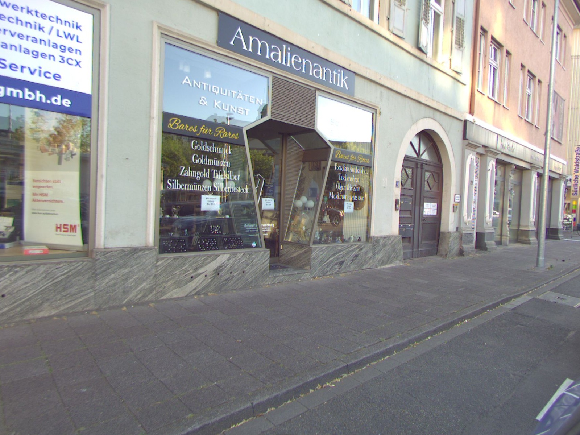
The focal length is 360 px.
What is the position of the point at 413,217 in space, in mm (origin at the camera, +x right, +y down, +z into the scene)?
(3184, 0, 9267)

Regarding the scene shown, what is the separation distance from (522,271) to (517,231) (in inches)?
335

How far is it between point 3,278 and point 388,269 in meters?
6.26

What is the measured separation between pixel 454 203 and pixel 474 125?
2341 millimetres

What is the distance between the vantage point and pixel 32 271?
365cm

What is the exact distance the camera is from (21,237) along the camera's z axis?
402 cm

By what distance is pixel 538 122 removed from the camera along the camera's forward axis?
15145 millimetres

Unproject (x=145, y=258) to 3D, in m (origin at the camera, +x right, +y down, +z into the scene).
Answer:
(-1.78, 0.49, 4.43)

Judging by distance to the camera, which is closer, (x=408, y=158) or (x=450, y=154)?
(x=408, y=158)

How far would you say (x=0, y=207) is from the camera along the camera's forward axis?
15.8 feet

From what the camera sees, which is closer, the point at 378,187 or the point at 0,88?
the point at 0,88

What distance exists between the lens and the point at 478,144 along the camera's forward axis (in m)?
10.8

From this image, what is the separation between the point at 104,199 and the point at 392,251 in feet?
19.8

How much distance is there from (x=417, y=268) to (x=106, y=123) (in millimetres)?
6542

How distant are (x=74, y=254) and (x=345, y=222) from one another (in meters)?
5.58

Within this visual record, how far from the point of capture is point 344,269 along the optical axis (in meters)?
7.02

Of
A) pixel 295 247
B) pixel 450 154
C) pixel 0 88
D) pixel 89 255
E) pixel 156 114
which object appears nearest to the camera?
pixel 0 88

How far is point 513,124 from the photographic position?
42.9 feet

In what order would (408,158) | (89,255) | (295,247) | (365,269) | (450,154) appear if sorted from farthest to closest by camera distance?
1. (450,154)
2. (408,158)
3. (365,269)
4. (295,247)
5. (89,255)

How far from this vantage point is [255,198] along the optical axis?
6537 millimetres

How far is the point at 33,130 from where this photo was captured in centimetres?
427

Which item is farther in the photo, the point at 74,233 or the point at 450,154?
the point at 450,154

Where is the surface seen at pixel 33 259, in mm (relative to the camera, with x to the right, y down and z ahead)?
(-2679, 420, 3744)
